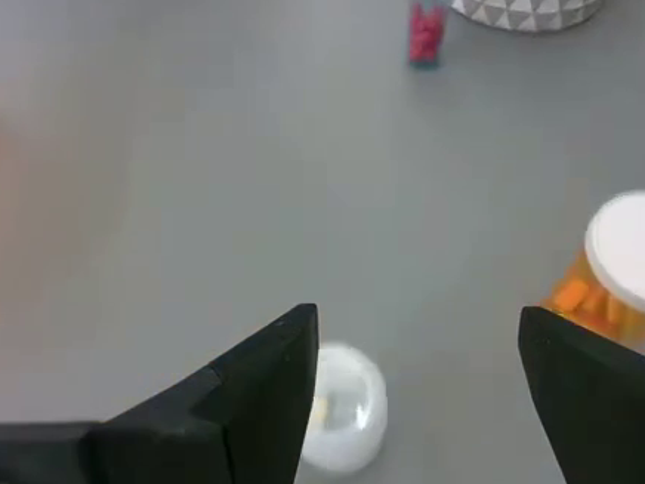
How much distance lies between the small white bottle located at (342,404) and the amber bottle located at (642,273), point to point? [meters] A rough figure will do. Close to 0.11 meters.
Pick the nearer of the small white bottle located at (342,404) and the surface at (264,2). The nearer one is the small white bottle located at (342,404).
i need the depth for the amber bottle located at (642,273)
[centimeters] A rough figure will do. Roughly 15 centimeters.
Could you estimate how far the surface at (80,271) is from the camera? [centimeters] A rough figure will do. Its depth is about 23 centimeters.
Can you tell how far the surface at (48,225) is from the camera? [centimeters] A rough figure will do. About 25 centimeters.
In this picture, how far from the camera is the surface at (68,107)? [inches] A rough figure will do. It's roughly 11 inches from the lens.
